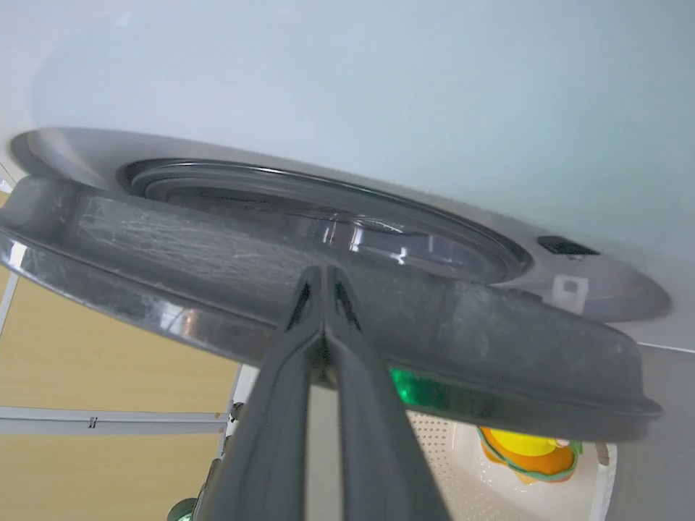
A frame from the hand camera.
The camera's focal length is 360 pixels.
### Estimate depth: the point at (164, 434).
a. 573 mm b. 1165 mm
b

### Is the point at (16, 439) further back in the scene than the point at (652, 494)?
a. No b. Yes
b

### What's the distance to the point at (672, 423) from the camera position?
a. 310 mm b. 203 mm c. 475 mm
c

### Tell me how far it is between the point at (14, 396) and the point at (116, 445).
a. 520 mm b. 340 mm c. 797 mm d. 222 mm
b

